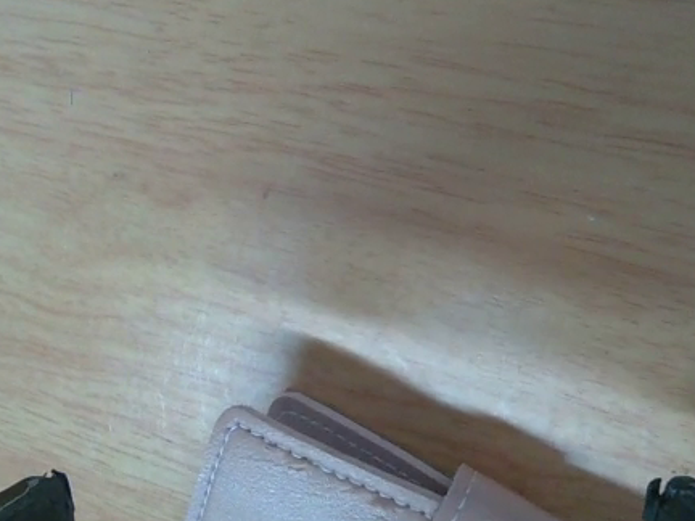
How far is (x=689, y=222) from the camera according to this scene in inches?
4.08

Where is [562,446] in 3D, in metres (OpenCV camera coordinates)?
(0.041, 0.036, 0.119)

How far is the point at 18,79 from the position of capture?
0.140 meters

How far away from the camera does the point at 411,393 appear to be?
0.126 m

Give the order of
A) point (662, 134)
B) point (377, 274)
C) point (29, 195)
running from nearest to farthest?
point (662, 134) → point (377, 274) → point (29, 195)

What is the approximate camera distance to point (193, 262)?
0.136 m

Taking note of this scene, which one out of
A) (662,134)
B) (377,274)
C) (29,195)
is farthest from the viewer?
(29,195)

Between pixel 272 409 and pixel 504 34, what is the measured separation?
8.6 cm

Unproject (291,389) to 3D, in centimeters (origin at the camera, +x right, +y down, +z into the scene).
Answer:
(-1.2, 2.8, 13.5)

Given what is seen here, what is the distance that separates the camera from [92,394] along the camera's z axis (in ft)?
0.504

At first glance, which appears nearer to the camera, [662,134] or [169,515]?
[662,134]

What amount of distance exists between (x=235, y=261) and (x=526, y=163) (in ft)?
0.201

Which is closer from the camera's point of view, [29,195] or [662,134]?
[662,134]

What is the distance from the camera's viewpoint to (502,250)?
11.4 cm

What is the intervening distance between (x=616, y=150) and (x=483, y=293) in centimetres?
3.4

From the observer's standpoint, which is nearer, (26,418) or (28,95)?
(28,95)

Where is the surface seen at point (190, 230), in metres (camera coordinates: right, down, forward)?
(-0.033, -0.006, 0.134)

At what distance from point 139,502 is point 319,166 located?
98 mm

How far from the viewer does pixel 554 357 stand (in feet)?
0.380

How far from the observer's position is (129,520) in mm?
159

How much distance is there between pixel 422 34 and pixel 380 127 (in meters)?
0.017

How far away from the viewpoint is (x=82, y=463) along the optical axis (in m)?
0.160

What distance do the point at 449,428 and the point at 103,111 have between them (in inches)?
3.83
